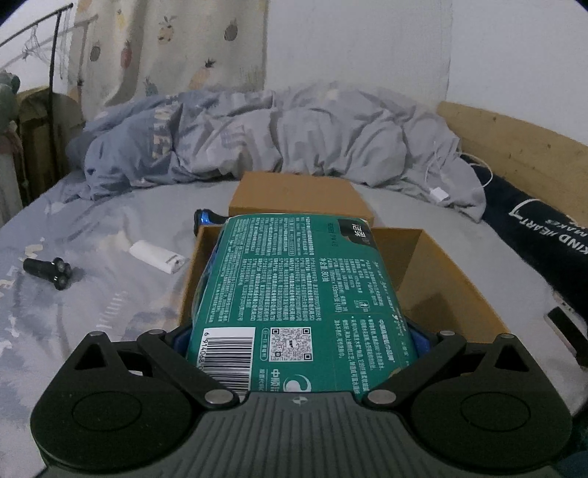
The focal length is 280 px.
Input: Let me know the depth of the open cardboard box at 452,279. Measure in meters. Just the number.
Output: 0.288
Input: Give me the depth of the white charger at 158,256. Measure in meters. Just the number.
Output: 0.416
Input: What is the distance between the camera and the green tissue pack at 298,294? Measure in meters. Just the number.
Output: 0.116
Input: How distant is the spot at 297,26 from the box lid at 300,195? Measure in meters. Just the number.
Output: 1.015
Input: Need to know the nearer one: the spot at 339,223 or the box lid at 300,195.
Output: spot at 339,223
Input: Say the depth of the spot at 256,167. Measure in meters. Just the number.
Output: 0.776
